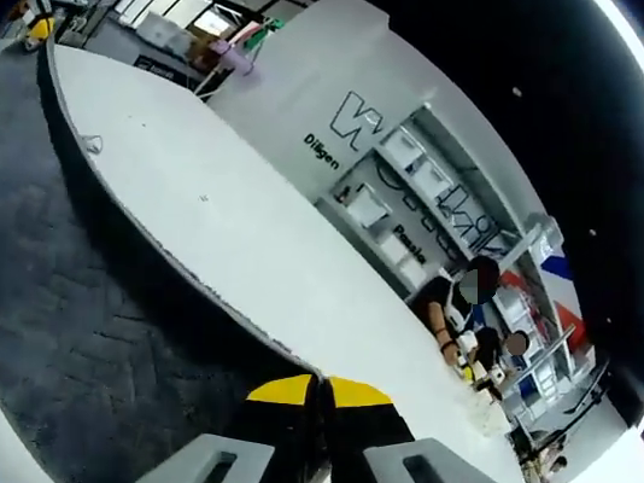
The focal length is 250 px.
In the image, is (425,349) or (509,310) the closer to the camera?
(425,349)

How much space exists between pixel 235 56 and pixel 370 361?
2.421 m

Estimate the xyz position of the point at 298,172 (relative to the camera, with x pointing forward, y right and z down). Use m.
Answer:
(2.572, -0.238, -0.720)

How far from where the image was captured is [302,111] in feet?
7.855

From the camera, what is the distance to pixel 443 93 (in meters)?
2.196

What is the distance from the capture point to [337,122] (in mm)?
2415

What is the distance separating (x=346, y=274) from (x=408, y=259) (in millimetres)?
1652

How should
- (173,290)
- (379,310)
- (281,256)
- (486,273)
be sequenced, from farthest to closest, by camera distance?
(486,273) → (379,310) → (281,256) → (173,290)

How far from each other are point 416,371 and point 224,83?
9.688 feet

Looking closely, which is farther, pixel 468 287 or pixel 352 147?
pixel 352 147

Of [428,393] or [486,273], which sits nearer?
[428,393]

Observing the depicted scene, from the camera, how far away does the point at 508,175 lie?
7.388 ft

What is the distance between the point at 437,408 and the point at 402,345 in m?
0.173

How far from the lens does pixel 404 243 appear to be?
259.7 cm

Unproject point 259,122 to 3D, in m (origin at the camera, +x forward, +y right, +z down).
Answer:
(2.421, -0.636, -1.257)

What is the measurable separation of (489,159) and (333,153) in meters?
1.715

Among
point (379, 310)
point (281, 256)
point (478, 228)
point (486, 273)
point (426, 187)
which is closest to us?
point (281, 256)

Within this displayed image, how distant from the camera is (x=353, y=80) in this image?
89.37 inches

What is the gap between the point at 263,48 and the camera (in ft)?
6.967

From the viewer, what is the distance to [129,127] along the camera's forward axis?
0.295 m

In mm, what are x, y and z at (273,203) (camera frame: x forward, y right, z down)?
(566, -109, -87)

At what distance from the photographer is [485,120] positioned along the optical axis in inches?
85.74

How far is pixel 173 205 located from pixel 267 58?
2.734 metres
